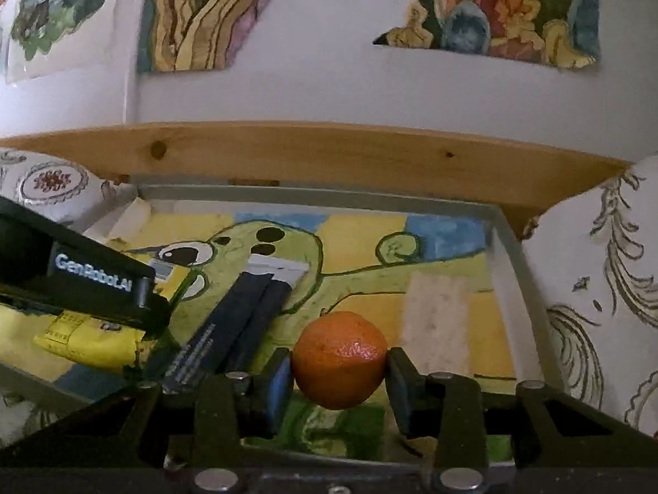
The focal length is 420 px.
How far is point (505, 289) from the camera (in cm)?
26.0
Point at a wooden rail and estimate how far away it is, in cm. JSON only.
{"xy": [335, 158], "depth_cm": 36.1}
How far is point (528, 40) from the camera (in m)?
0.35
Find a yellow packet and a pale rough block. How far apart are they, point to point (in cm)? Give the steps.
Yellow packet: at (89, 343), depth ≈ 16.4 cm
Pale rough block: at (439, 320), depth ≈ 20.8 cm
Difference across the image ≈ 16.5 cm
Depth difference = 20.8 - 16.4 = 4.4 cm
Straight-line distance = √(difference across the image² + depth difference²) = √(16.5² + 4.4²) = 17.1 cm
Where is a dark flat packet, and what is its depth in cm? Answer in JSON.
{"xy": [235, 326], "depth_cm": 23.1}
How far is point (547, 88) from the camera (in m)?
0.36
